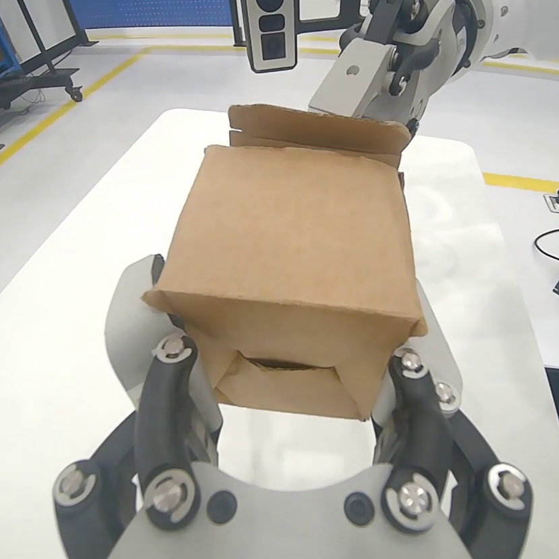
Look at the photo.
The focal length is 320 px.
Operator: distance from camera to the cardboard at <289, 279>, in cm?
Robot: It's about 9.1 cm away.
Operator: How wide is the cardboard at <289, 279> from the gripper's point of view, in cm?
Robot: Looks like 7.4 cm.
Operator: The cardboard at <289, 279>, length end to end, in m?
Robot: Roughly 0.119 m.
